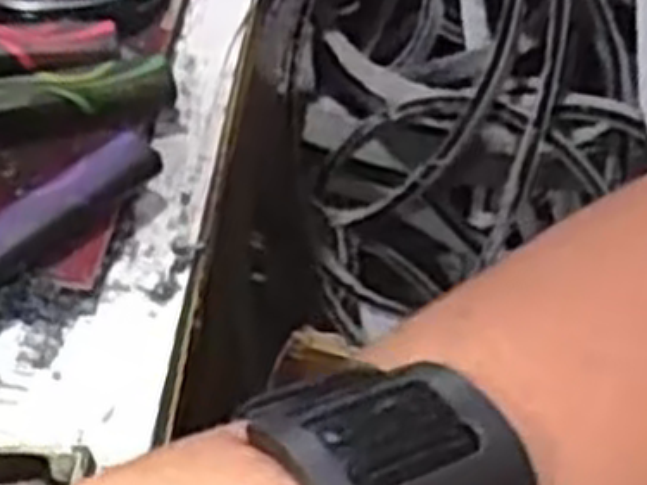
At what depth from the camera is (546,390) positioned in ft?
0.71

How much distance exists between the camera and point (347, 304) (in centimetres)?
66.3

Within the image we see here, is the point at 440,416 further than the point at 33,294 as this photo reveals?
No

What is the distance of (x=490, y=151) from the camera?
26.68 inches

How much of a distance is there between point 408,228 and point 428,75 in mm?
83

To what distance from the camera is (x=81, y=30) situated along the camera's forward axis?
0.43 m

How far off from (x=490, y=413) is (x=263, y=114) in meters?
0.47

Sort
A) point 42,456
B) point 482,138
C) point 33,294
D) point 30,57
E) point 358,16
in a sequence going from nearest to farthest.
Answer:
point 42,456 → point 33,294 → point 30,57 → point 482,138 → point 358,16

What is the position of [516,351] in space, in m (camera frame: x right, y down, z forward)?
(0.033, 0.019, 0.225)

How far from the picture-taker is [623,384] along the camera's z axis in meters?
0.22

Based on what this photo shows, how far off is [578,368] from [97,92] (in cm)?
23.2

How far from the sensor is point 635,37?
0.65 meters

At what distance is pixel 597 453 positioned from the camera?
0.690 ft

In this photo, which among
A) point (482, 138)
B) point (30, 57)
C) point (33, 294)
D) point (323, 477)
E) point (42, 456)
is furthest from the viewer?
point (482, 138)

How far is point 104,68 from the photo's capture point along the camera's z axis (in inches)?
16.46

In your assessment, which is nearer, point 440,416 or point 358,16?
point 440,416

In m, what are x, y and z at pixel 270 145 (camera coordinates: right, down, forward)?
(-0.028, -0.050, 0.672)

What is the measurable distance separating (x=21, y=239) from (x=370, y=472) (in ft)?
0.65

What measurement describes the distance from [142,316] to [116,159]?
49 mm

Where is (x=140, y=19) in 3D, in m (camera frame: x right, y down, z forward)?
(-0.064, -0.077, 0.449)

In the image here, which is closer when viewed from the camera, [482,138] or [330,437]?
[330,437]

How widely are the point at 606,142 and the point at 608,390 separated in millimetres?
452

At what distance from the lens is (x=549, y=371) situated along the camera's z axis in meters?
0.22
